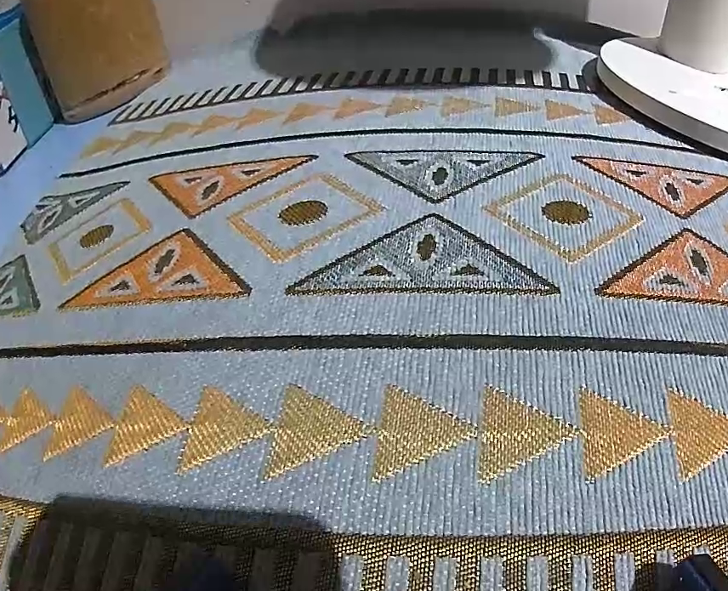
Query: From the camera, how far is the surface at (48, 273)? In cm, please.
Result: 20.6 cm
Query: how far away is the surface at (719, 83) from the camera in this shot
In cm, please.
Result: 24.7 cm
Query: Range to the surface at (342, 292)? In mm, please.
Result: 166 mm
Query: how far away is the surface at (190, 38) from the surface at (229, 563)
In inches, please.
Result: 15.9 in
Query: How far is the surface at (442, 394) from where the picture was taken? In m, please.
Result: 0.135 m
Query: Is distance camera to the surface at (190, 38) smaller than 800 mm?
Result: yes
